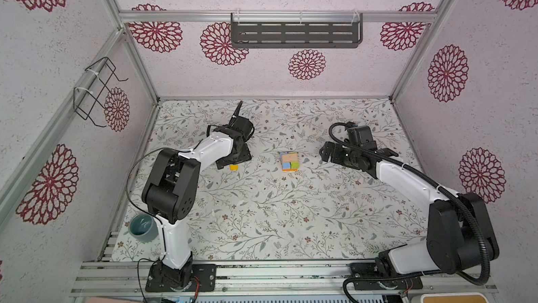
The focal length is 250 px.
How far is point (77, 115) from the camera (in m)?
0.708
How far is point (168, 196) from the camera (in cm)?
51.1
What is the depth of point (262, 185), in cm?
95.4
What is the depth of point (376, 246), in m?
0.815
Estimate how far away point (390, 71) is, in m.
1.173
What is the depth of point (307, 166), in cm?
100.3
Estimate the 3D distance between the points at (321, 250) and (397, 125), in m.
0.660
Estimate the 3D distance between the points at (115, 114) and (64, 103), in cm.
25.7
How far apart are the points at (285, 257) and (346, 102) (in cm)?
75.5
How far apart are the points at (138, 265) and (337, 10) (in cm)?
107.0
